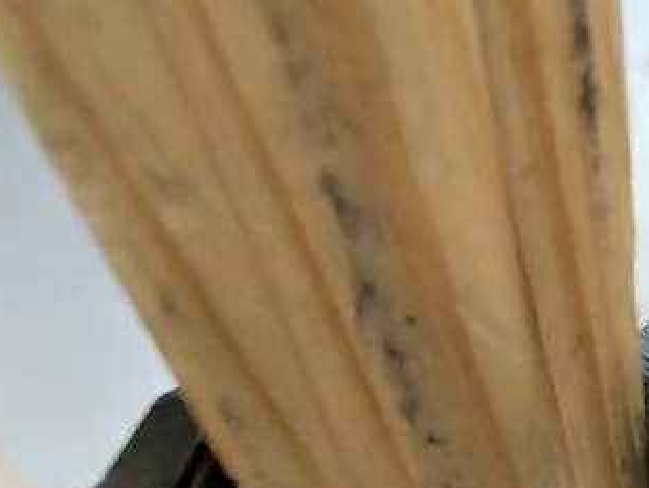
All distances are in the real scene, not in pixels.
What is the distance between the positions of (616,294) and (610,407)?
12 mm

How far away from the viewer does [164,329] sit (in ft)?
0.20

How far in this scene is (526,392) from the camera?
0.195ft

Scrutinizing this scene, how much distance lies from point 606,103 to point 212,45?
3.5cm

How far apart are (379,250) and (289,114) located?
0.54 inches

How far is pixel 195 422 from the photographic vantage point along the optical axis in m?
0.07

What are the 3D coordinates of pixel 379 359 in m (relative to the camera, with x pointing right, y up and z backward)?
(0.005, -0.011, -0.059)

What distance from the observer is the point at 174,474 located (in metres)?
0.06

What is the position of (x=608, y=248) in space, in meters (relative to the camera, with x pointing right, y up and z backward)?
(0.027, 0.000, -0.058)

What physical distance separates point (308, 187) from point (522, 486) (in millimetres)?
37

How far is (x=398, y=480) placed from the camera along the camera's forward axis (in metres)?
0.06

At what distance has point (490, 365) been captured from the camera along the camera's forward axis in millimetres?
59

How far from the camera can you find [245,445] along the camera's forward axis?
6.3 centimetres

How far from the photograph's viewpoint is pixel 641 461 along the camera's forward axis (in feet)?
0.21

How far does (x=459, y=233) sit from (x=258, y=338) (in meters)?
0.02

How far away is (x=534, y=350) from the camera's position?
0.192 feet

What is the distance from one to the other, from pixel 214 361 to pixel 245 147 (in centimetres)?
2.0

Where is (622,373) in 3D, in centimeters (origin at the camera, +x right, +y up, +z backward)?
(3.1, -1.3, -6.0)
